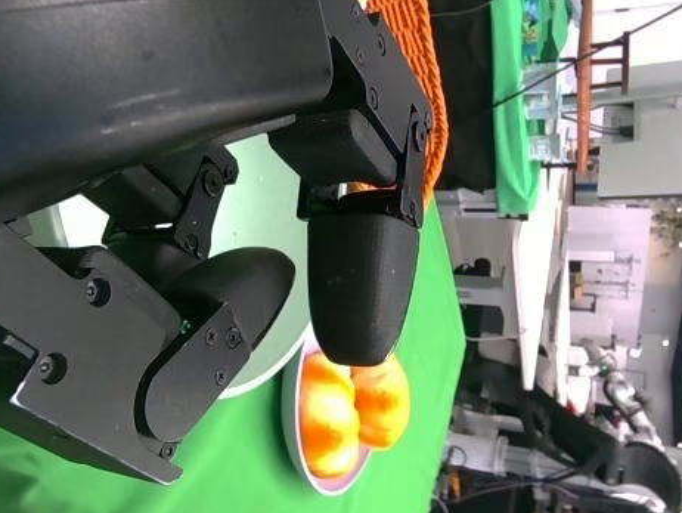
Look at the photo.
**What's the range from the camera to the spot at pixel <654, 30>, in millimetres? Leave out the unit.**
1743

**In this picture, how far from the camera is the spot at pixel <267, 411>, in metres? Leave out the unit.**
0.437

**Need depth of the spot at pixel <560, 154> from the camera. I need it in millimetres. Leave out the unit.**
1052

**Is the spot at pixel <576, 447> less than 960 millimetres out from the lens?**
no

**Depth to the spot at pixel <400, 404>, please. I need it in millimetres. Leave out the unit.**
487

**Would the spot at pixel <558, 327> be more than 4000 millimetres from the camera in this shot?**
no

